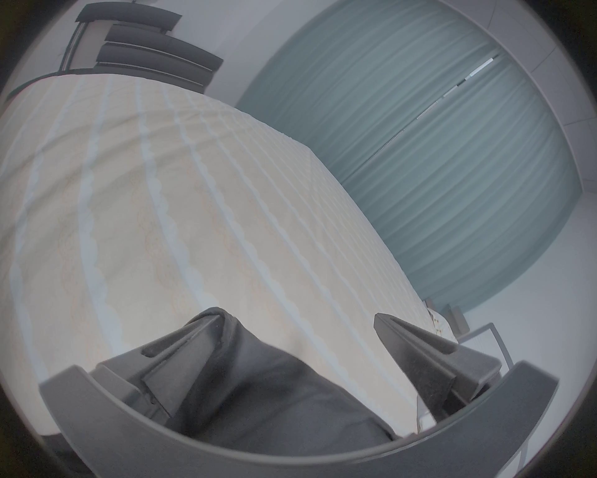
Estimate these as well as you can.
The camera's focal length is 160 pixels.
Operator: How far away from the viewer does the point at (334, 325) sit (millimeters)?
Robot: Approx. 208 millimeters.
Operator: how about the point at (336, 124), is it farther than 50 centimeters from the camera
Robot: Yes.
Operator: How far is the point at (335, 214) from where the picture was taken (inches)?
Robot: Approx. 20.3 inches.
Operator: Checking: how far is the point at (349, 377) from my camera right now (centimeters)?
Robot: Approx. 16.6 centimeters.
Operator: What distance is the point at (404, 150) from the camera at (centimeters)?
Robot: Approx. 100.5 centimeters.
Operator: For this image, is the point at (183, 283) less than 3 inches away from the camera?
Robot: No.
